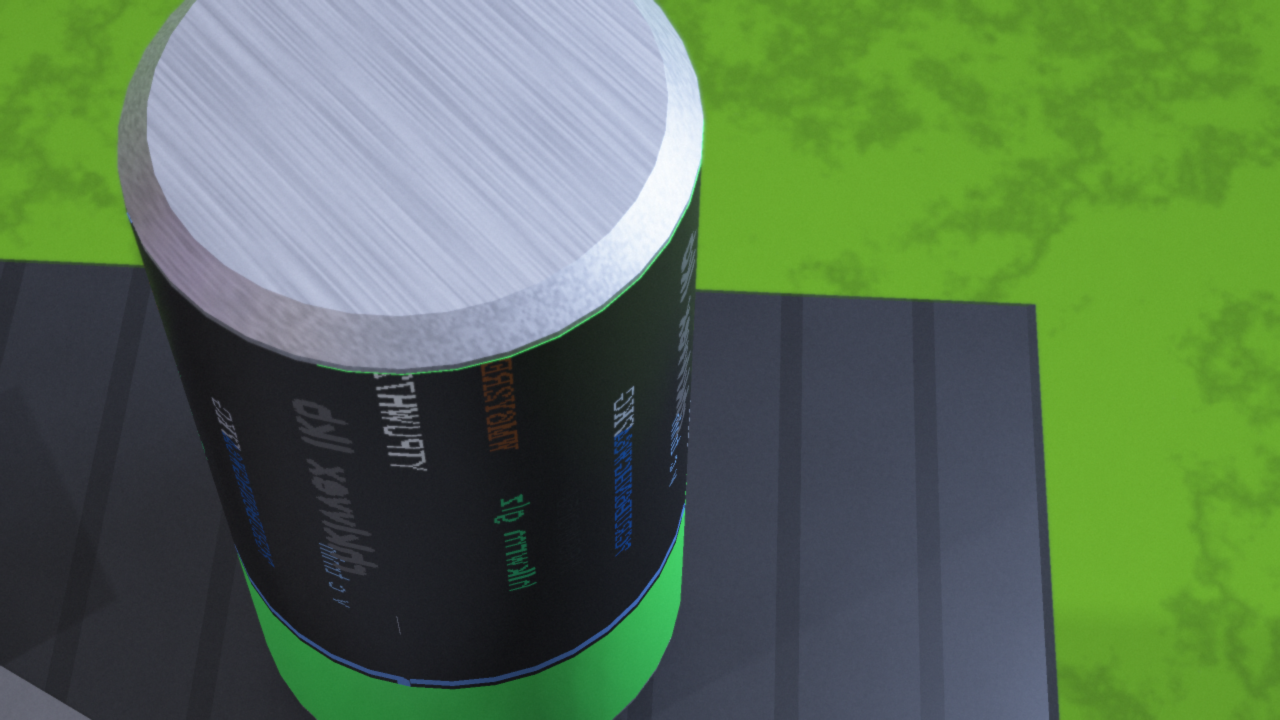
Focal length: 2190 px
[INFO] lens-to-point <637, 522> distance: 284 millimeters
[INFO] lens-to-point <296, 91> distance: 244 millimeters
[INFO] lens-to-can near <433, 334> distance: 229 millimeters
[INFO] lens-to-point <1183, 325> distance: 1134 millimeters
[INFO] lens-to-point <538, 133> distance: 241 millimeters
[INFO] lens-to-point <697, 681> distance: 339 millimeters
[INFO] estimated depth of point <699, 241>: 1161 millimeters
